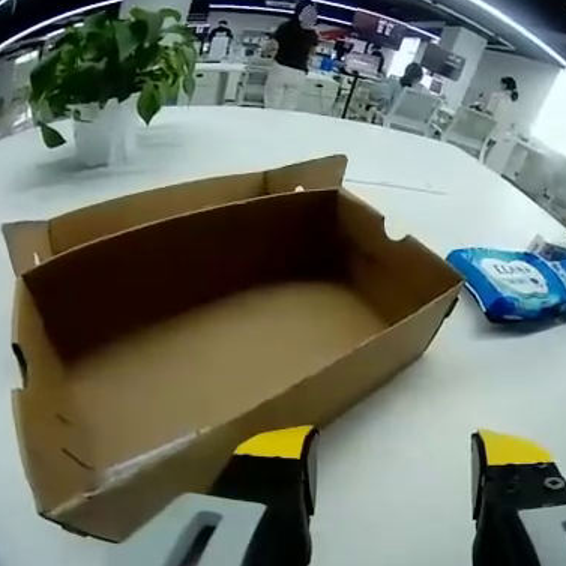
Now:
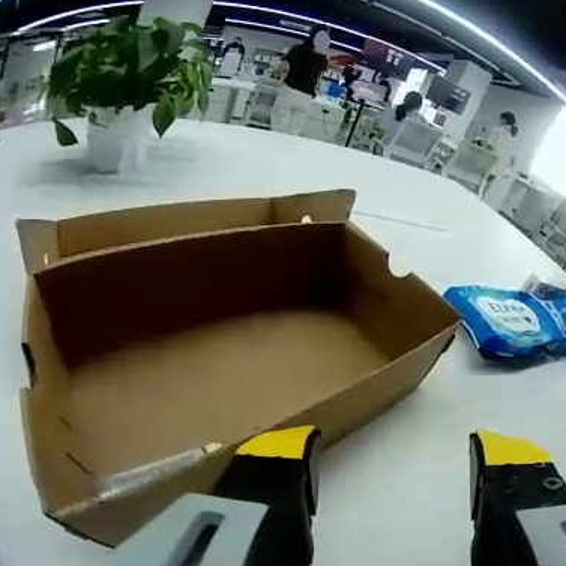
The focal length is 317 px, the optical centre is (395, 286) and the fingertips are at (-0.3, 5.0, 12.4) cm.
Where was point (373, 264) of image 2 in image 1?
[367, 229]
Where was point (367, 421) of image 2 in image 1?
[367, 394]
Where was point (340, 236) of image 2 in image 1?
[331, 202]
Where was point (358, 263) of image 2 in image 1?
[350, 228]
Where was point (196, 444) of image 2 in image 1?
[192, 428]
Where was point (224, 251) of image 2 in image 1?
[215, 228]
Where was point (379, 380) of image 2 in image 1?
[373, 348]
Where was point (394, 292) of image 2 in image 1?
[389, 255]
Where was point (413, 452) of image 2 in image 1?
[416, 425]
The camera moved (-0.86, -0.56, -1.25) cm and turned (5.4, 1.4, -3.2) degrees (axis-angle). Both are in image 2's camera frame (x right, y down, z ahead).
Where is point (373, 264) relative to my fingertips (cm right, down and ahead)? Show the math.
In image 1: (367, 229)
Lens distortion: small
Without the rotation = (367, 229) rotated by (-5.4, -1.4, 3.2) degrees = (362, 258)
Shift in x = 362 - 373 = -11 px
Pixels from centre = 362 - 395 = -33 px
Depth = (focal length · move right - pixels from centre · move ahead) / shift = (317 · (-0.86) - (-33) · (-1.25)) / (-11) = (-272.62 - 41.25) / (-11) = -313.87 / (-11) = 28.5 cm
Right of the camera = (x - centre x) · depth / focal length = (373 - 395) · 28.5 / 317 = -2.0 cm
Down from the camera = (y - centre y) · depth / focal length = (264 - 286) · 28.5 / 317 = -2.0 cm
From the fingertips = (right, down, depth) - fingertips = (-2.0, -2.0, 28.5) - (-0.3, 5.0, 12.4) = (-1.7, -7.0, 16.1) cm
Would closing now pinch that exact spot? no
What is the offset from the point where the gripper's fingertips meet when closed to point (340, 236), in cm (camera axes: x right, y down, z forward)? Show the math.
In image 1: (331, 202)
Lens distortion: small
Without the rotation = (331, 202) rotated by (-5.4, -1.4, 3.2) degrees = (328, 229)
Shift in x = 328 - 340 = -12 px
Pixels from centre = 328 - 395 = -67 px
Depth = (focal length · move right - pixels from centre · move ahead) / shift = (317 · (-0.86) - (-67) · (-1.25)) / (-12) = (-272.62 - 83.75) / (-12) = -356.37 / (-12) = 29.7 cm
Right of the camera ≈ -5.3 cm
Down from the camera ≈ -4.8 cm
From the fingertips = (right, down, depth) - fingertips = (-5.3, -4.8, 29.7) - (-0.3, 5.0, 12.4) = (-5.0, -9.8, 17.3) cm
Would closing now pinch that exact spot? no
